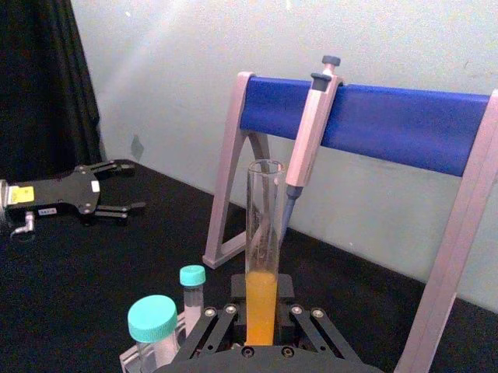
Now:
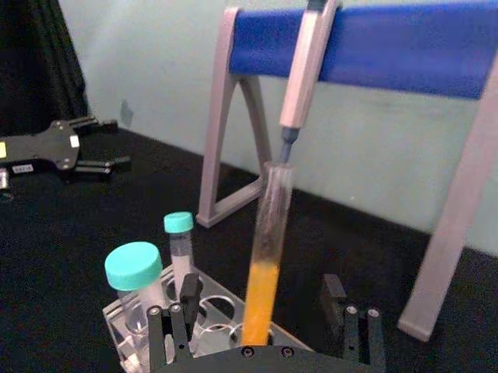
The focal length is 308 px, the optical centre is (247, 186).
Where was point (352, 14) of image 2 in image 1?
[352, 91]
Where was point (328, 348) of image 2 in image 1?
out of view
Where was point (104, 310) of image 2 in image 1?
[121, 356]
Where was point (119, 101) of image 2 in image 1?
[131, 136]
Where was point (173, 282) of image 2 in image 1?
[184, 329]
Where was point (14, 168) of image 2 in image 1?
[39, 211]
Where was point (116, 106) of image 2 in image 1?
[127, 140]
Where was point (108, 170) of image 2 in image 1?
[125, 215]
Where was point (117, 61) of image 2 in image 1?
[132, 100]
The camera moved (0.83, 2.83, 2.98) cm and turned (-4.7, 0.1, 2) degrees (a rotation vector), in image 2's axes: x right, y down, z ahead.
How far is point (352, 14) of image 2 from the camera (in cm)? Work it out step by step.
In image 1: (352, 91)
Lens distortion: small
Corrected for the turn = (352, 91) rotated by (4.7, -0.1, -2) degrees = (351, 59)
Disparity in y = 59 - 14 = 45 px
Pixels from centre = 59 - 186 = -127 px
Depth = (focal length * move down - pixels from centre * move ahead) / disparity = (308 * 2.83 - (-127) * 2.98) / 45 = (871.64 - (-378.46)) / 45 = 1250.1 / 45 = 27.8 cm
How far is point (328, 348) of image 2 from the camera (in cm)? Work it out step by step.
In image 1: out of view, so can't triangulate
Depth ~ 26.9 cm
